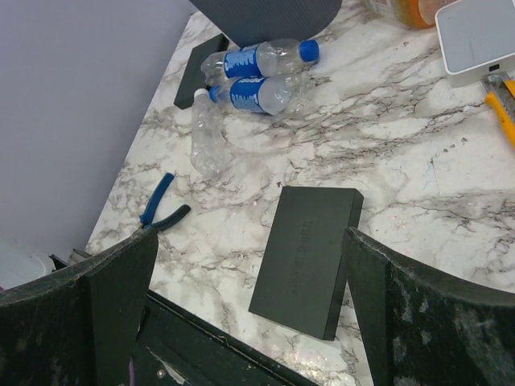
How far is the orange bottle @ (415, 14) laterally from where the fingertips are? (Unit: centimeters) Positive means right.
19.2

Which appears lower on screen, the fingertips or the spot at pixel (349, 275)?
the spot at pixel (349, 275)

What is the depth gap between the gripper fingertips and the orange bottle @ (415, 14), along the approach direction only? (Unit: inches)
12.6

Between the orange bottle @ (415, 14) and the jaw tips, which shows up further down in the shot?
the jaw tips

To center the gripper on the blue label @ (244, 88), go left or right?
left

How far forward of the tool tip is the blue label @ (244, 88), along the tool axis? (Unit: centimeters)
35.4

